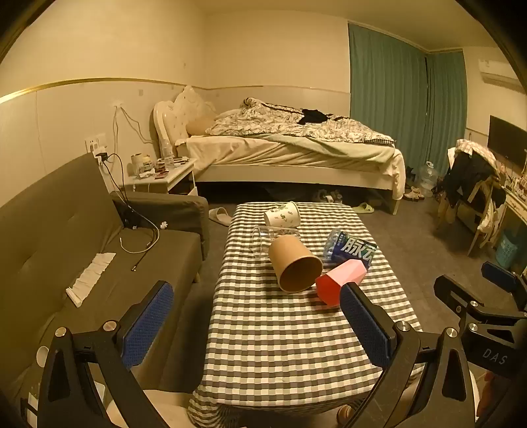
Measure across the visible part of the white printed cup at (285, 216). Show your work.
Physical span: about 9.1 cm
Endpoints: (265, 223), (299, 212)
Span in pixels = sqrt((299 - 265)^2 + (223 - 212)^2) = 36 px
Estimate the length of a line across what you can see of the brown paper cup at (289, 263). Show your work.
Physical span: about 11.5 cm
Endpoints: (270, 244), (311, 285)
Span in pixels = sqrt((311 - 270)^2 + (285 - 244)^2) = 58 px
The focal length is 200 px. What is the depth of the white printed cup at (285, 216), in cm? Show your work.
Depth = focal length * physical span / span in pixels = 200 * 9.1 / 36 = 50.6 cm
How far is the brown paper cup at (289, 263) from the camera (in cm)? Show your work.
Depth = focal length * physical span / span in pixels = 200 * 11.5 / 58 = 39.7 cm
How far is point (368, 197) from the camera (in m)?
1.766
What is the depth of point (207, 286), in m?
1.003
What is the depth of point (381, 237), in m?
1.341
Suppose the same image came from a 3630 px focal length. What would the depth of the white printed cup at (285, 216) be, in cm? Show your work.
Depth = focal length * physical span / span in pixels = 3630 * 9.1 / 36 = 917.6 cm
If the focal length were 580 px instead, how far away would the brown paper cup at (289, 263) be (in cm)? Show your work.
Depth = focal length * physical span / span in pixels = 580 * 11.5 / 58 = 115.0 cm
